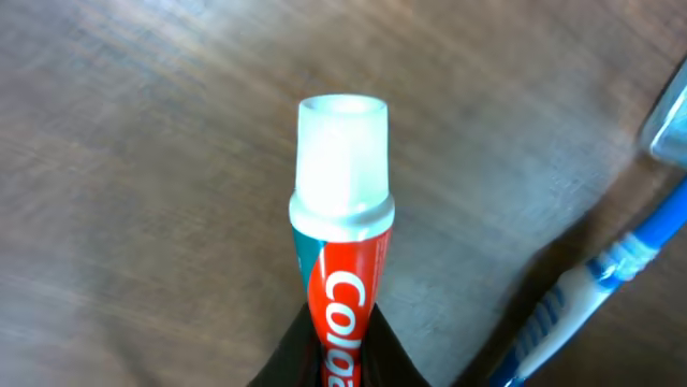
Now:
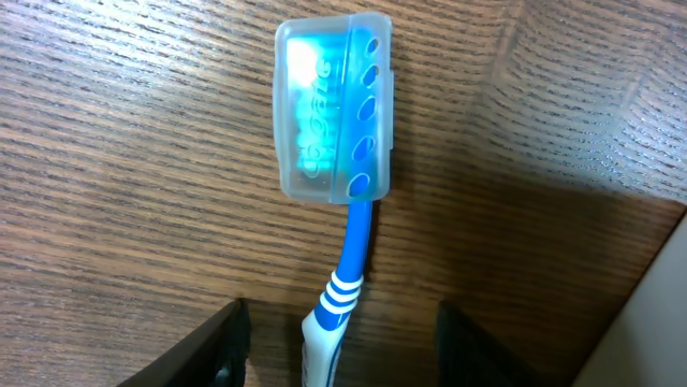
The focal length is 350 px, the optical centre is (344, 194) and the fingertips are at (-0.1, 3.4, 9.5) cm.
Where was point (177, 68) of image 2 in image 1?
out of view
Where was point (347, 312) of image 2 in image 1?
[622, 281]
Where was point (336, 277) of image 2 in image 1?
[635, 239]
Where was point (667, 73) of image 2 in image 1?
out of view
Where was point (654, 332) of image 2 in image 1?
out of view
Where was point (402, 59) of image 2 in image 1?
out of view
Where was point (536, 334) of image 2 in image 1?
out of view
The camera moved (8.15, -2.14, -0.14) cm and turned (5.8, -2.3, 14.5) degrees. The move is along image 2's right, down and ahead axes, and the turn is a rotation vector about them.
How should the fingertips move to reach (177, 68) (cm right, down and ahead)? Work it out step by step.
Match in image 1: out of view, so can't triangulate
Depth ~ 7.8 cm
Right of the camera = (x - centre x) * depth / focal length = (177 - 344) * 7.8 / 350 = -3.7 cm
Down from the camera = (y - centre y) * depth / focal length = (68 - 194) * 7.8 / 350 = -2.8 cm
Offset = (right, down, depth) - fingertips = (-3.7, -2.8, 7.8) - (-0.1, 3.4, 9.5) = (-3.6, -6.2, -1.7) cm
Between the fingers? no
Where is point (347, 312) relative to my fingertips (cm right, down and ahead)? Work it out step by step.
Match in image 1: (622, 281)
Lens distortion: small
Corrected for the turn = (622, 281) rotated by (-5.8, 2.3, -14.5) degrees = (670, 244)
Parallax in x = 670 - 347 = 323 px
Pixels from centre = 670 - 344 = 326 px
Depth = (focal length * move right - pixels from centre * move ahead) / parallax = (350 * 8.15 - 326 * (-0.14)) / 323 = (2852.5 - (-45.64)) / 323 = 2898.14 / 323 = 9.0 cm
Right of the camera = (x - centre x) * depth / focal length = (347 - 344) * 9.0 / 350 = 0.1 cm
Down from the camera = (y - centre y) * depth / focal length = (312 - 194) * 9.0 / 350 = 3.0 cm
Offset = (right, down, depth) - fingertips = (0.1, 3.0, 9.0) - (-0.1, 3.4, 9.5) = (0.2, -0.4, -0.5) cm
Between the fingers? yes
